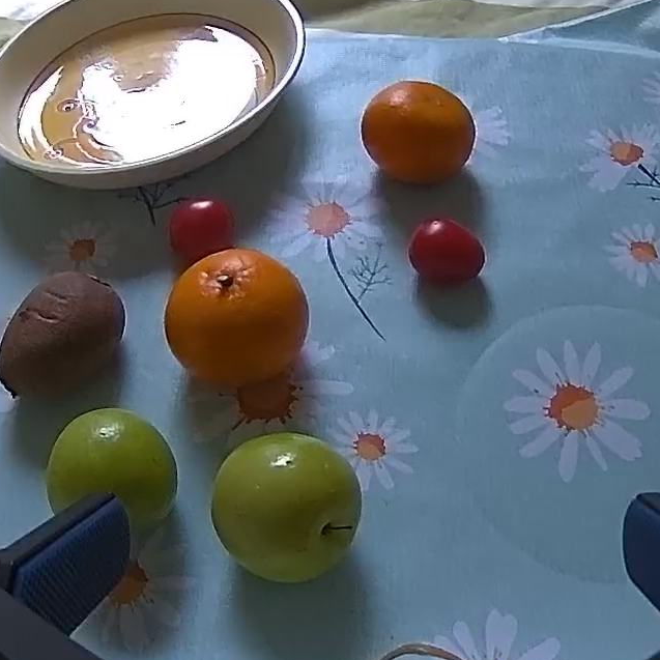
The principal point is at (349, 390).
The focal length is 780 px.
I need the 3D location of the green apple in the camera's coordinate frame (x right, y down, z forward). What is it in cm?
(-2.8, 6.5, 25.7)
